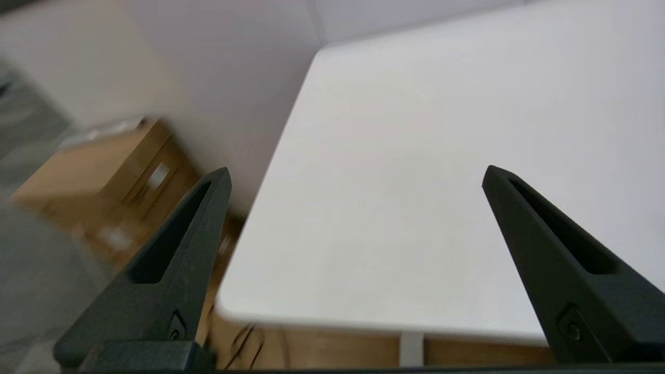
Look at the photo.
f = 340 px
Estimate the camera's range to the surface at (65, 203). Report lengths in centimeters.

Looks like 96.6 centimeters.

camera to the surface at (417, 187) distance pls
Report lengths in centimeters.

39.4 centimeters, roughly.

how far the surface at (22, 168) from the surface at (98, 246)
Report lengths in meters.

2.465 meters

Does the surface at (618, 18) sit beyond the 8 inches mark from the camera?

Yes.

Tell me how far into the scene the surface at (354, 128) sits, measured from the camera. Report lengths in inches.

Roughly 20.0 inches from the viewpoint.

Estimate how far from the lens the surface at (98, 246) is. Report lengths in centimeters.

About 117.2 centimeters.

